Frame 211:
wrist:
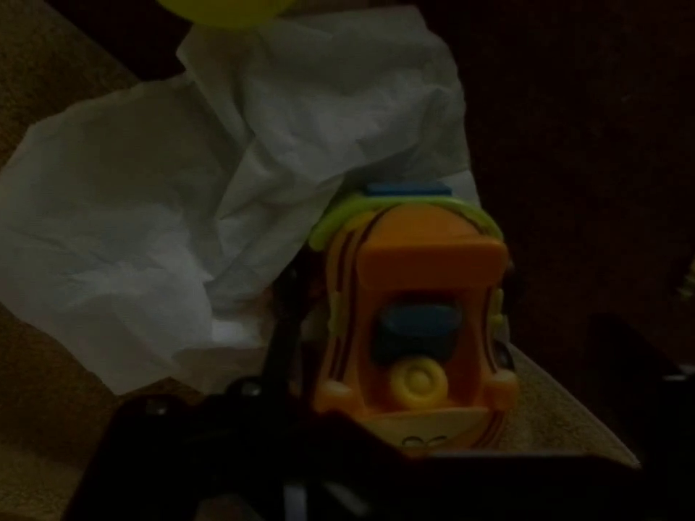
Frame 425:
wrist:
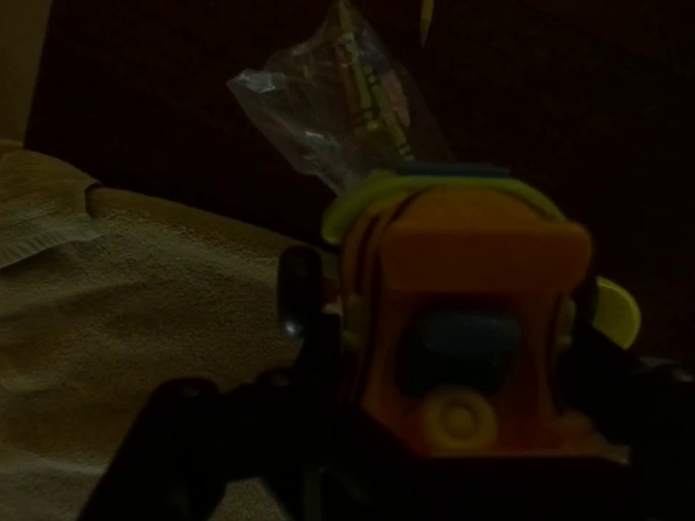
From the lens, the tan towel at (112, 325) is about forty-eight centimetres away.
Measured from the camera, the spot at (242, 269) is forty-two centimetres away.
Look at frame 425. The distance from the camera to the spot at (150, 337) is forty-seven centimetres.
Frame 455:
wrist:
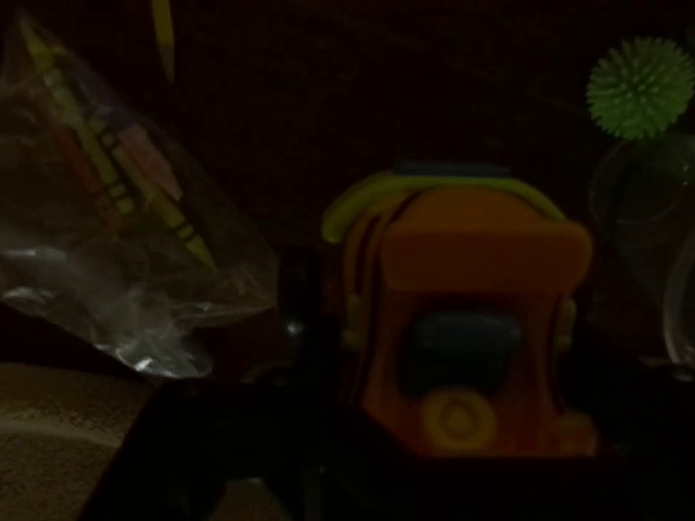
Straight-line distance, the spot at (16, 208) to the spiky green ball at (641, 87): twenty-six centimetres.
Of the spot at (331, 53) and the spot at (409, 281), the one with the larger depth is the spot at (331, 53).
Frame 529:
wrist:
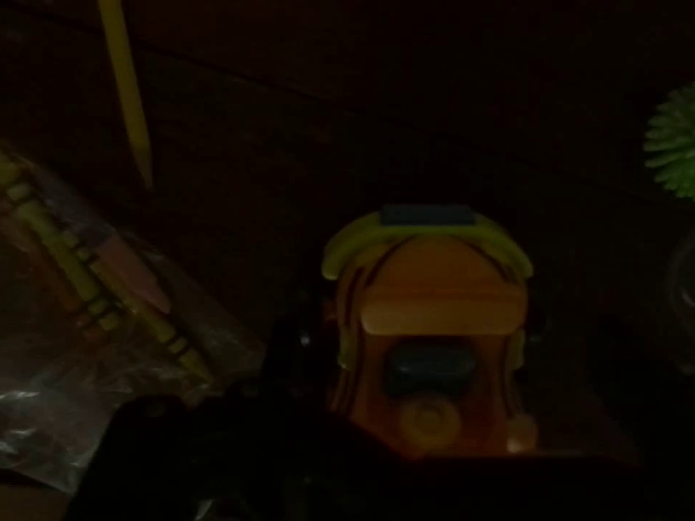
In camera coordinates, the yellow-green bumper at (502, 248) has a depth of seventeen centimetres.
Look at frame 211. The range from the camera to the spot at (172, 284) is eighteen centimetres.
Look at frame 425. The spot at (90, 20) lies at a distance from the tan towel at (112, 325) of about twenty-five centimetres.
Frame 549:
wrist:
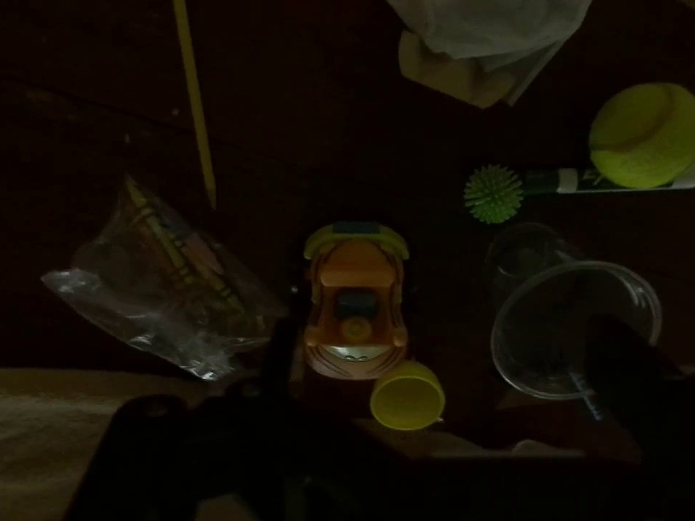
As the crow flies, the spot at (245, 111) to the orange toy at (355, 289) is fourteen centimetres.
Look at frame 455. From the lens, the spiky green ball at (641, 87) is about twenty-one centimetres away.
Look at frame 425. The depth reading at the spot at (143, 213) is forty-one centimetres.
